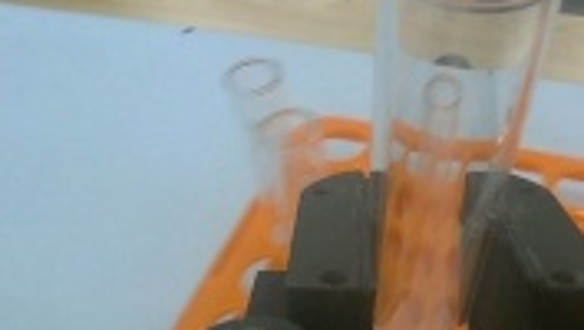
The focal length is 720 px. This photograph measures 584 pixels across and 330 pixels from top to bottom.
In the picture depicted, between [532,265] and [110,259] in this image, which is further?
[110,259]

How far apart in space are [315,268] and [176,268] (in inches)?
9.03

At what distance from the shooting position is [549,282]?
7.5cm

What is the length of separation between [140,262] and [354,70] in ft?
0.53

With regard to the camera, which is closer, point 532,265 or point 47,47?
point 532,265

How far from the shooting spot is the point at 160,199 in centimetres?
33.7

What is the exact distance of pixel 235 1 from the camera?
1.661ft

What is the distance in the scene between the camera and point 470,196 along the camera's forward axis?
0.260 ft

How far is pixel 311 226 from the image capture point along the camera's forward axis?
0.09m

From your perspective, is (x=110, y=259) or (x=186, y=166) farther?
(x=186, y=166)

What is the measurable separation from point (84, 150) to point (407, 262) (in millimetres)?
308

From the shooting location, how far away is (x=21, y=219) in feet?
1.11

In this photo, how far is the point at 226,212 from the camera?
32.5cm

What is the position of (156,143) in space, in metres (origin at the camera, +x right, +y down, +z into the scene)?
(-0.066, -0.010, 0.368)

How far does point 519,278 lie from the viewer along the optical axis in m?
0.08

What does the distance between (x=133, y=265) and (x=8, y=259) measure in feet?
0.19

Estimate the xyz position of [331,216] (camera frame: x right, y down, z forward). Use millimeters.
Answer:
(5, 7, 95)

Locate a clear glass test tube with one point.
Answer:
[453,133]
